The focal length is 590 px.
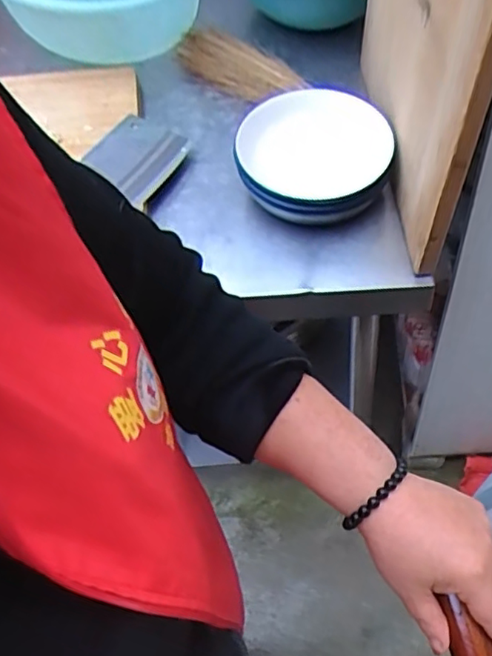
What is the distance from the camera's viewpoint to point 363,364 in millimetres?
1009

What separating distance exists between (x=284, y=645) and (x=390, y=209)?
36.18 inches

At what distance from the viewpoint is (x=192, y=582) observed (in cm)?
29.3

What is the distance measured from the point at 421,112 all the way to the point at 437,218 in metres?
0.152

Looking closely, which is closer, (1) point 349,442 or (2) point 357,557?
(1) point 349,442

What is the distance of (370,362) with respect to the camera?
3.403ft

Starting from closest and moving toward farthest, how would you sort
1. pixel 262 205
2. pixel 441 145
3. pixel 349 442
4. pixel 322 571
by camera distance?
pixel 349 442, pixel 441 145, pixel 262 205, pixel 322 571

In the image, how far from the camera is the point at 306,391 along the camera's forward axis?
398 mm

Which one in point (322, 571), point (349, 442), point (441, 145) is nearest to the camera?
point (349, 442)

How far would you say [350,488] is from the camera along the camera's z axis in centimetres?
36.2

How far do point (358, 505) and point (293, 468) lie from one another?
2.01 inches

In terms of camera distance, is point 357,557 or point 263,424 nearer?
point 263,424

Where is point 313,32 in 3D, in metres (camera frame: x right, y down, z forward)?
(0.125, -0.456, 1.070)

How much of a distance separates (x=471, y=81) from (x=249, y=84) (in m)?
0.499

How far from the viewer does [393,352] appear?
4.860ft

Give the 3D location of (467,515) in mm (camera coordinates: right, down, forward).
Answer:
(148, 126, 361)

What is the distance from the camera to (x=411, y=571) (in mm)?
344

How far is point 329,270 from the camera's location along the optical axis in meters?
0.778

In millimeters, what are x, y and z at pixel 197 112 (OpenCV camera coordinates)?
(-57, -308, 1021)

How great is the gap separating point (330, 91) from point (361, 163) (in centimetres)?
10.4

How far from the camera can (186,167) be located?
36.59 inches

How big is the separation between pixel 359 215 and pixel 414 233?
0.330 ft

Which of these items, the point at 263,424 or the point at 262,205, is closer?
the point at 263,424
